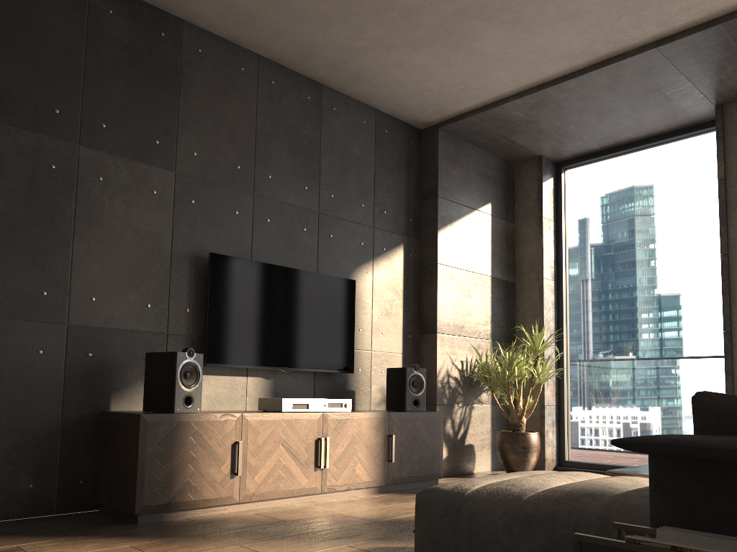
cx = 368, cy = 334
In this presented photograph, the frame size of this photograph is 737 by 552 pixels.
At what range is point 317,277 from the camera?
4.63m

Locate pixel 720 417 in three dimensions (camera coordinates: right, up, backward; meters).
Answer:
(0.86, -0.21, -1.55)

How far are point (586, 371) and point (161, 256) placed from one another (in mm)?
3981

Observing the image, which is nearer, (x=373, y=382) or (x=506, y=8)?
(x=506, y=8)

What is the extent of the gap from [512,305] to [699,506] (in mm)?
4761

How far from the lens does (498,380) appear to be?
5.55 meters

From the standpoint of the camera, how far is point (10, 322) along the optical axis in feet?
10.8

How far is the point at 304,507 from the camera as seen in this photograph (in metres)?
3.76

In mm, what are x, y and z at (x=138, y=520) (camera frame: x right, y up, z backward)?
(-1150, -934, -3180)

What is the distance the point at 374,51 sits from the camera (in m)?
4.43

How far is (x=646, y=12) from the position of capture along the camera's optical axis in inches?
155

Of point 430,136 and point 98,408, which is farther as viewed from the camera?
point 430,136

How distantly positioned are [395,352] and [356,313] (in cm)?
53

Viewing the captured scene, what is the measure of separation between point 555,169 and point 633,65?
1.87 meters

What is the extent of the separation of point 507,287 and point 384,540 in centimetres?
377

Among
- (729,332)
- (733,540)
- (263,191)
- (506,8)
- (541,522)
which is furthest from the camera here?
(729,332)

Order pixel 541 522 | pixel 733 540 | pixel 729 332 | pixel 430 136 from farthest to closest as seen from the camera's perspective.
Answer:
pixel 430 136
pixel 729 332
pixel 541 522
pixel 733 540

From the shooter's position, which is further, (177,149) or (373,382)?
(373,382)

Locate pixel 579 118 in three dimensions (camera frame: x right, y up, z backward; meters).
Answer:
(1.76, 1.81, -5.31)

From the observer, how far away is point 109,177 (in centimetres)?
369

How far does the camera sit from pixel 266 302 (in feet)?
14.1

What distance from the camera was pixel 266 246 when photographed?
4.44m

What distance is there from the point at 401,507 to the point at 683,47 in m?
3.52
